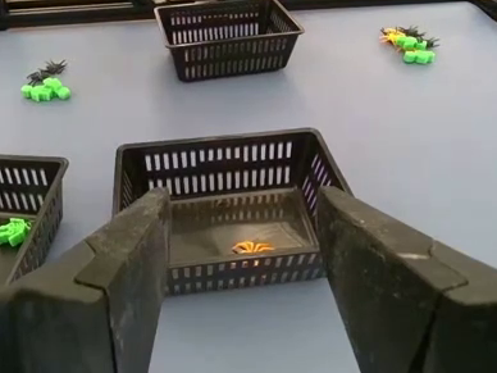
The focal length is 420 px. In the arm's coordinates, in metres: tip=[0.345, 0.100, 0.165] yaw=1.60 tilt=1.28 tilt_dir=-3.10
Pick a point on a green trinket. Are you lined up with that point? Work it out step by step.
Green trinket: pixel (9, 230)
Spot straight below the gripper: below the picture
Offset right in the picture ≈ -0.162 m
Offset up in the picture ≈ 0.130 m
Picture right, in the arm's axes = (cos(yaw), sin(yaw)) = (cos(1.60), sin(1.60)) = (-0.029, 1.000)
Picture up, in the arm's axes = (-sin(yaw), cos(yaw)) = (-1.000, -0.029)
Move = offset right × picture right + offset up × picture up = -0.162 × (-0.029, 1.000) + 0.130 × (-1.000, -0.029) = (-0.125, -0.166) m
New position = tip + move = (0.345, 0.100) + (-0.125, -0.166) = (0.220, -0.066) m
Distance to move = √((-0.125)² + (-0.166)²) = 0.208 m
Lined up (within 0.02 m)? 0.208 ≥ 0.02, so no
